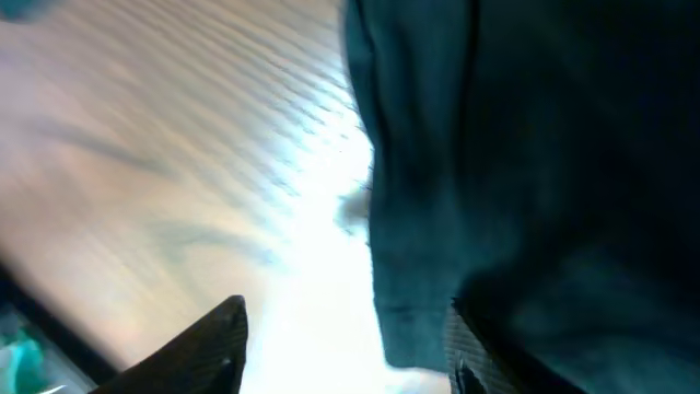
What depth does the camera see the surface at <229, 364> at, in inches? 3.2 inches
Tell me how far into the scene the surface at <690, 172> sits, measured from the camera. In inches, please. 2.7 inches
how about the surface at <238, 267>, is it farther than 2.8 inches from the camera yep
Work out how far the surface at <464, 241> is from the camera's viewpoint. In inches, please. 3.7 inches
